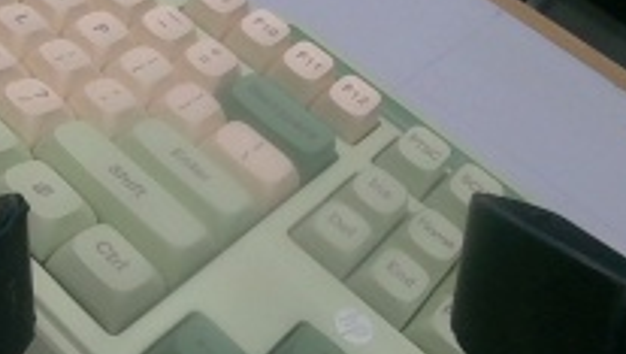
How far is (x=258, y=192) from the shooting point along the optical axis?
0.583ft

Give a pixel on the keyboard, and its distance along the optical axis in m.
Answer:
[158,204], 0.156 m

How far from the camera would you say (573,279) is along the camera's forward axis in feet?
0.276

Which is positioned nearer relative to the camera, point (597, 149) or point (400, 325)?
point (400, 325)

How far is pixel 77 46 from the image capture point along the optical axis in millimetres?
190

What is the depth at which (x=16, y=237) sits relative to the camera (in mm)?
86

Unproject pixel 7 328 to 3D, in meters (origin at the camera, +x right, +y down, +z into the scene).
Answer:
(-0.041, 0.020, 0.081)

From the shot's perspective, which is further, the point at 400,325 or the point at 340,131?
the point at 340,131

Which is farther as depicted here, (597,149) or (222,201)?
(597,149)

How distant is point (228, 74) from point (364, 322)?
0.277 ft

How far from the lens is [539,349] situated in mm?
89

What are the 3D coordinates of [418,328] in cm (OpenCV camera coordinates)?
(2.6, 3.8, 17.0)

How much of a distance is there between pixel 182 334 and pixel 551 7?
167.0cm

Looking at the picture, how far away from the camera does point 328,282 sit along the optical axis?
17.0 cm

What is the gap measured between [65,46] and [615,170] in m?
0.273

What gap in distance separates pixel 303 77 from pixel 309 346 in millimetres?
94

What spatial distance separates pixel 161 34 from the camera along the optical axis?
0.200 metres

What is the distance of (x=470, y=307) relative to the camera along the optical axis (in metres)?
0.102
